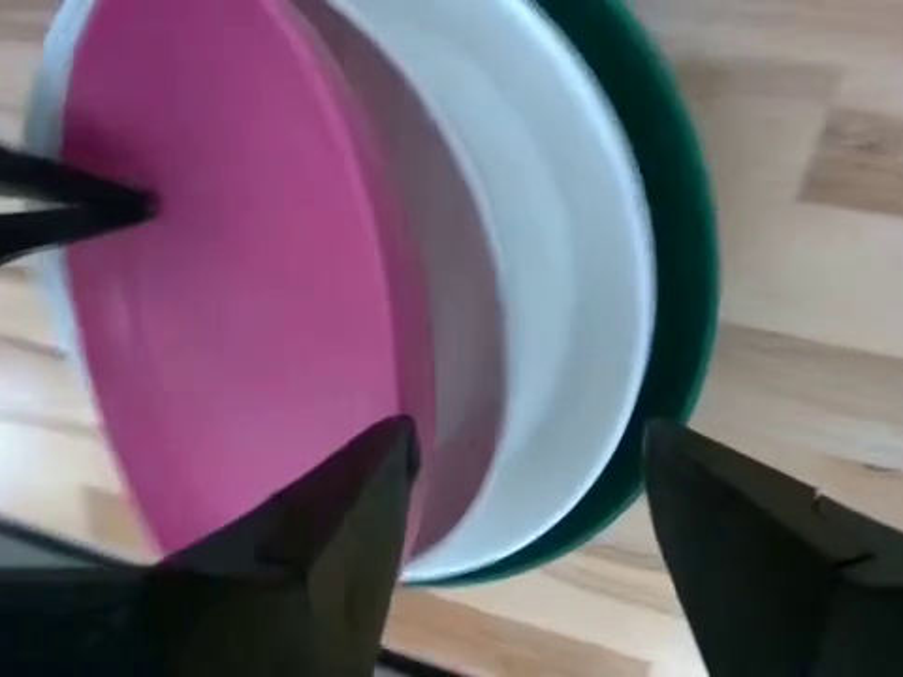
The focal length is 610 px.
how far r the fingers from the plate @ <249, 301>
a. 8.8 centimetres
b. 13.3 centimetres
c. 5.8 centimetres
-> b. 13.3 centimetres
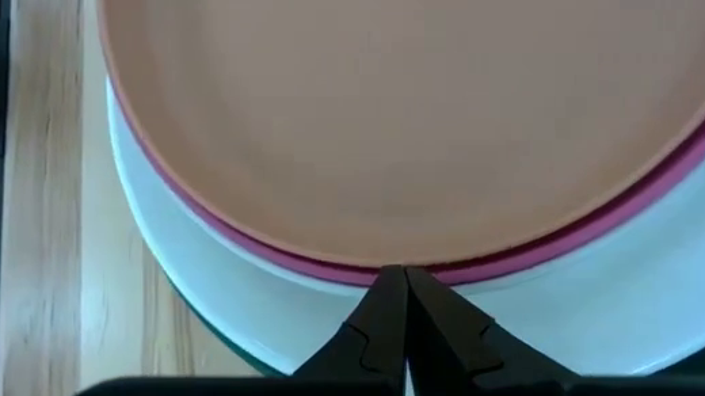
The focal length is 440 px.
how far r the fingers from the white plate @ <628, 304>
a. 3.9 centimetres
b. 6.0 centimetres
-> b. 6.0 centimetres
